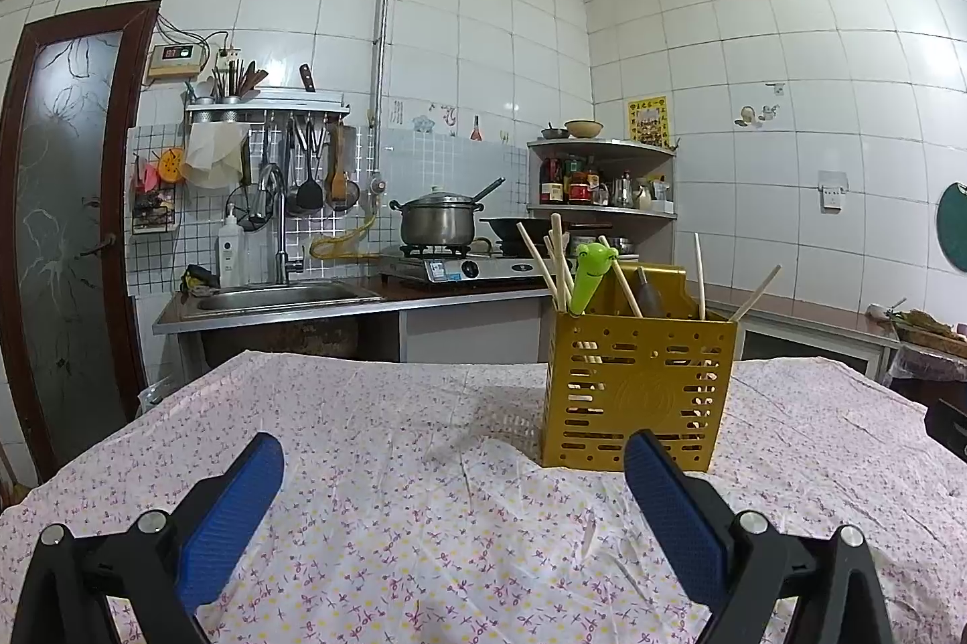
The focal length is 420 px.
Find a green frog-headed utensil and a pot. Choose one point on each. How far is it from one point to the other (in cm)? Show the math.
Green frog-headed utensil: pixel (594, 257), depth ≈ 21.7 cm
Pot: pixel (438, 218), depth ≈ 129.2 cm
Gap in the image plane ≈ 31.7 cm
Depth gap = 129.2 - 21.7 = 107.5 cm
Distance = √(gap in the image plane² + depth gap²) = √(31.7² + 107.5²) = 112.1 cm
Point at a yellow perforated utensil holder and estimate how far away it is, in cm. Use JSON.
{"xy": [620, 375], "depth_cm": 29.7}
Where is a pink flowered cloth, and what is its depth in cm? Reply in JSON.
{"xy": [426, 586], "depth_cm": 19.3}
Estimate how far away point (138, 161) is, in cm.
103.2
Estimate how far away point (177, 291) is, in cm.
122.1
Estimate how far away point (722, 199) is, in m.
1.585
